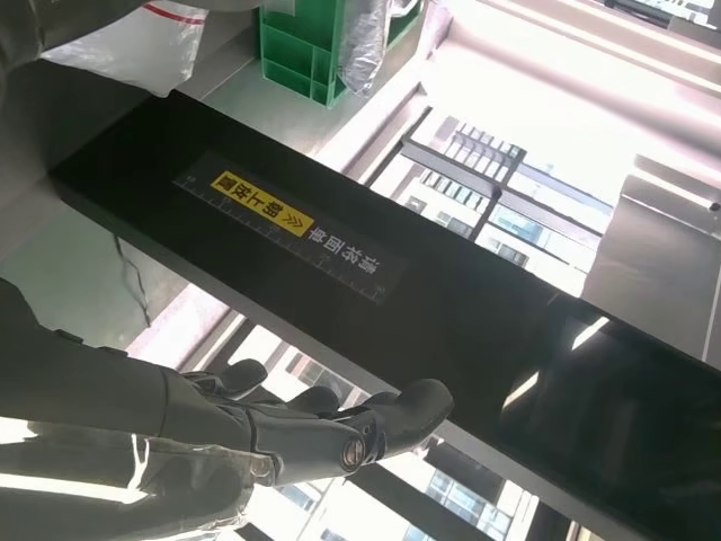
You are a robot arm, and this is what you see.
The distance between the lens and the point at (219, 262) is 34.9 centimeters.
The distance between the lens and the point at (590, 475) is 31.3 centimeters.
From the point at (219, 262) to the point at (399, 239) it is 13.9 centimeters.
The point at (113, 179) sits 37.2 centimeters from the camera.
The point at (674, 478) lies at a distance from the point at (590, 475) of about 5.5 centimeters.
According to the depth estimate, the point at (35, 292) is 44.8 centimeters from the camera.
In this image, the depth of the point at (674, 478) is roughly 32.0 centimeters.
